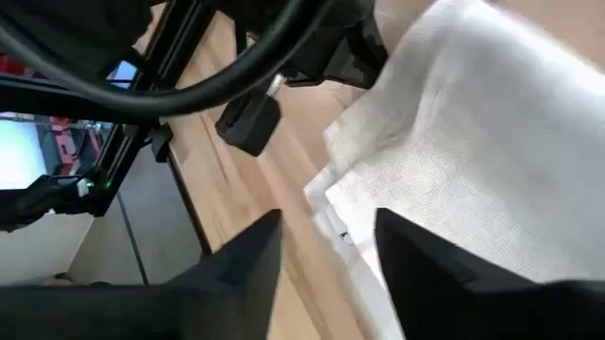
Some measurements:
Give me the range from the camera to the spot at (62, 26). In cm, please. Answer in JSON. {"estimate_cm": 10}
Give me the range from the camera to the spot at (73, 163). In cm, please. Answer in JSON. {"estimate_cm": 253}
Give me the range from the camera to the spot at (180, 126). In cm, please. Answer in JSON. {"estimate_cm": 43}
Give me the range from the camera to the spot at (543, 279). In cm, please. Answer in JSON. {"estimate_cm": 18}
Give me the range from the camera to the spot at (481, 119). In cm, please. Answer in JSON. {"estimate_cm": 19}
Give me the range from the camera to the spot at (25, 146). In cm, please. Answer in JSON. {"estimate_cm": 246}
